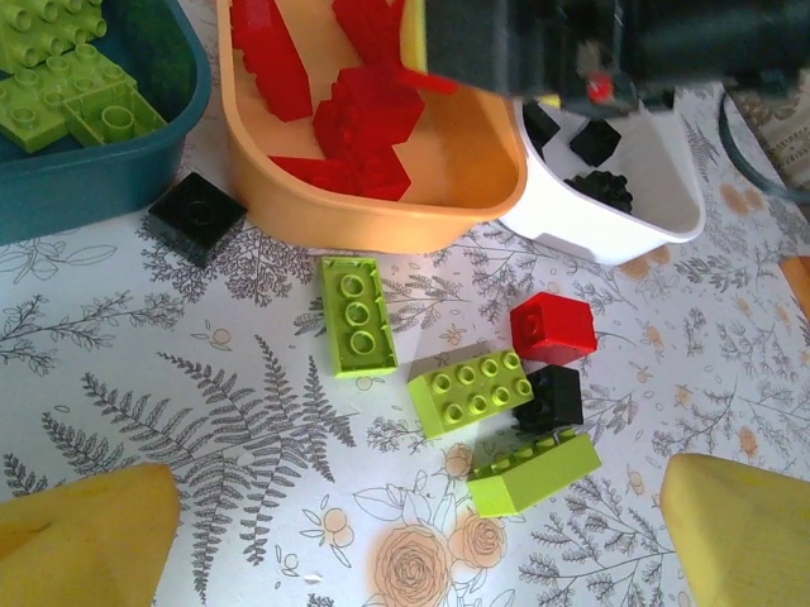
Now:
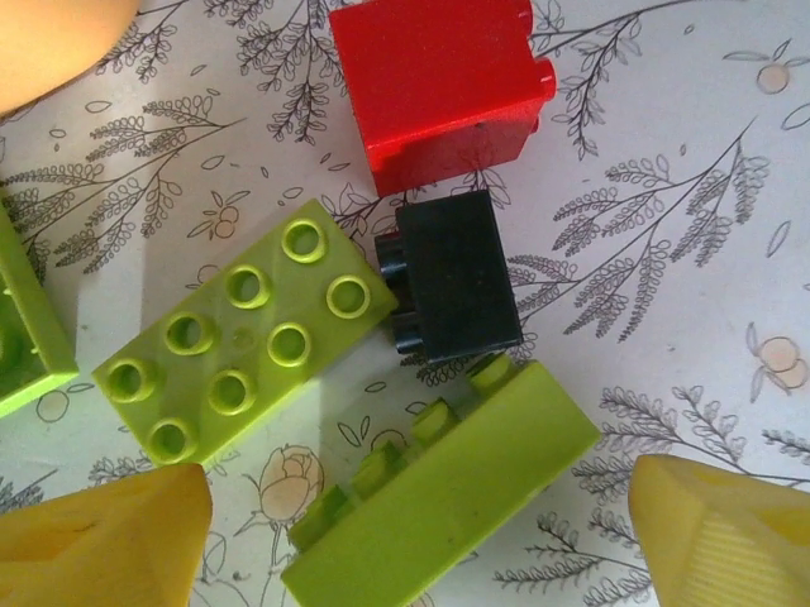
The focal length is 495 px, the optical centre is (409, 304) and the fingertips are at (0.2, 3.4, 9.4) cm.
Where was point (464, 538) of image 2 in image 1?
[559, 484]
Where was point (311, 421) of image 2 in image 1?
[472, 437]
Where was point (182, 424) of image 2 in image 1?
[461, 408]
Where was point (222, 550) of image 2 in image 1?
[424, 480]
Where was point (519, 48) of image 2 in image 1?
[590, 332]
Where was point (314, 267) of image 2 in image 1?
[512, 371]
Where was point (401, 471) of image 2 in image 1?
[540, 454]
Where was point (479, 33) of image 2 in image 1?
[580, 321]
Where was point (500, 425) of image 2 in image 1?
[573, 449]
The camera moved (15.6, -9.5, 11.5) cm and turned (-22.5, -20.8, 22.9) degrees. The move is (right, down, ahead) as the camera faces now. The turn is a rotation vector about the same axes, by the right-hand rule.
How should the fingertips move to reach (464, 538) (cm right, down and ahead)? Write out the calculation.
Match in image 1: (559, 484)
Lens distortion: small
With the camera's turn undone = (559, 484) rotated by (22.5, 20.8, -22.9) degrees = (808, 177)
Shift in y = 177 - 538 = -361 px
Pixels from centre = 177 - 304 = -127 px
Depth = (focal length * move down - pixels from centre * move ahead) / shift = (495 * (-9.5) - (-127) * 11.5) / (-361) = (-4702.5 - (-1460.5)) / (-361) = -3242 / (-361) = 9.0 cm
Right of the camera = (x - centre x) * depth / focal length = (464 - 409) * 9.0 / 495 = 1.0 cm
Down from the camera = (y - centre y) * depth / focal length = (538 - 304) * 9.0 / 495 = 4.3 cm
Offset = (right, down, depth) - fingertips = (1.0, 4.3, 9.0) - (0.2, 3.4, 9.4) = (0.8, 0.9, -0.4) cm
Is that point where the fingertips would close? yes
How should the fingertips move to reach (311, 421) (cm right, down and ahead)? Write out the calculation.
Match in image 1: (472, 437)
Lens distortion: small
With the camera's turn undone = (472, 437) rotated by (22.5, 20.8, -22.9) degrees = (681, 168)
Shift in x = 681 - 311 = 370 px
Pixels from centre = 681 - 409 = 272 px
Depth = (focal length * move right - pixels from centre * move ahead) / shift = (495 * 15.6 - 272 * 11.5) / 370 = (7722 - 3128) / 370 = 4594 / 370 = 12.4 cm
Right of the camera = (x - centre x) * depth / focal length = (311 - 409) * 12.4 / 495 = -2.5 cm
Down from the camera = (y - centre y) * depth / focal length = (421 - 304) * 12.4 / 495 = 2.9 cm
Offset = (right, down, depth) - fingertips = (-2.5, 2.9, 12.4) - (0.2, 3.4, 9.4) = (-2.7, -0.5, 3.0) cm
Is that point where the fingertips would close? no
